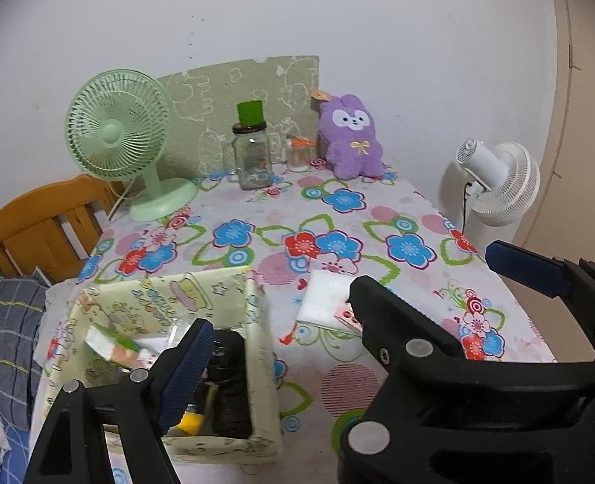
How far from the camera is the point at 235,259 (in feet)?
1.247

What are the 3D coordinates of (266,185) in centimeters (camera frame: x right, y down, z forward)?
(-6.6, -12.1, 55.5)

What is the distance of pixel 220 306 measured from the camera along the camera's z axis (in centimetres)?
23.9

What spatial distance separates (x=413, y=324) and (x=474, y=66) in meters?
0.919

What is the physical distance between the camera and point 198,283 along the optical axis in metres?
0.222

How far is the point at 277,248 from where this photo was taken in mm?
395

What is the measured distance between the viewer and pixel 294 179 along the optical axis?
1.915ft

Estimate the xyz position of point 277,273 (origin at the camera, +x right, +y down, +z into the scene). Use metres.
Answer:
(-0.027, 0.043, 0.352)

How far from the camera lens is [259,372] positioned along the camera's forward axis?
0.499 ft

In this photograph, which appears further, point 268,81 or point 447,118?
point 447,118

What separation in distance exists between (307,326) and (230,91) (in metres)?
0.544

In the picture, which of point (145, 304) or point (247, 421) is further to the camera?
point (145, 304)

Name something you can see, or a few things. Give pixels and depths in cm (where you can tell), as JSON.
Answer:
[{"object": "green lid", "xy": [250, 113], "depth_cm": 46.2}, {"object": "purple plush bunny", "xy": [352, 142], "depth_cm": 53.9}, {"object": "pale yellow fabric basket", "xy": [260, 381], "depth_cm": 14.7}, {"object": "small jar", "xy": [298, 155], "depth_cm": 58.9}, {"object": "green desk fan", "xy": [117, 133], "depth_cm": 33.2}, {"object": "wooden headboard", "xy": [40, 227]}]

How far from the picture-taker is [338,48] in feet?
1.666

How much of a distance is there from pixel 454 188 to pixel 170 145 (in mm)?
924

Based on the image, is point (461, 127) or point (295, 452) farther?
point (461, 127)

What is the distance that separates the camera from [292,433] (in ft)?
0.622

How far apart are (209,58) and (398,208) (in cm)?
53.1
